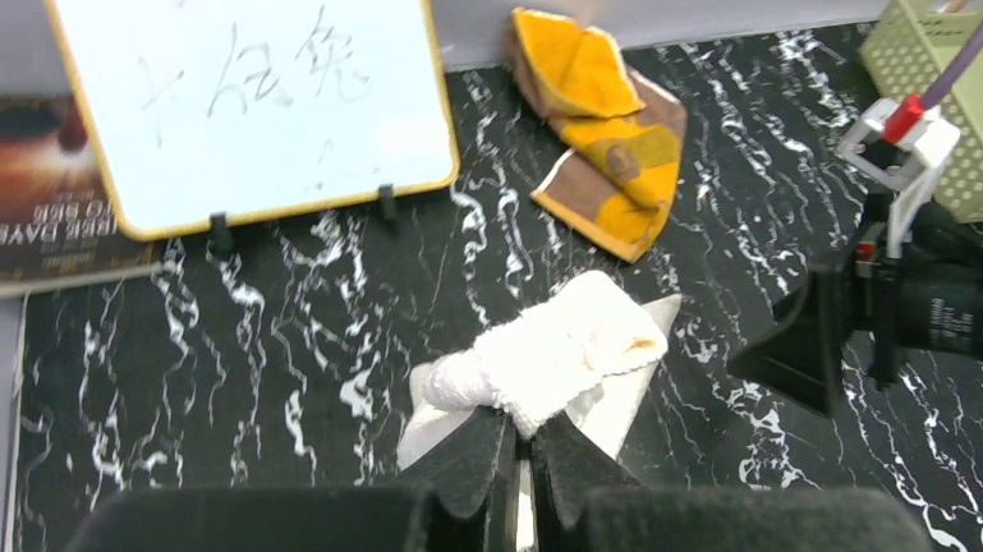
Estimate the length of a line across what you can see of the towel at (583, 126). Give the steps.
Actual size ≈ 21.1 cm
Opposite edges: (513, 78), (675, 189)
Size in the image = √((675 − 513)² + (189 − 78)²) = 196 px
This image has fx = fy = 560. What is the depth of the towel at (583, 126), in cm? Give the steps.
Depth = focal length × actual size / size in the image = 560 × 21.1 / 196 = 60.3 cm
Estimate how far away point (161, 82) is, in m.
0.458
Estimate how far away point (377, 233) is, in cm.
53.1
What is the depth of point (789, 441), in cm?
49.6
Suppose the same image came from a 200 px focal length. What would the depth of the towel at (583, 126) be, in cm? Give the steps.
Depth = focal length × actual size / size in the image = 200 × 21.1 / 196 = 21.5 cm
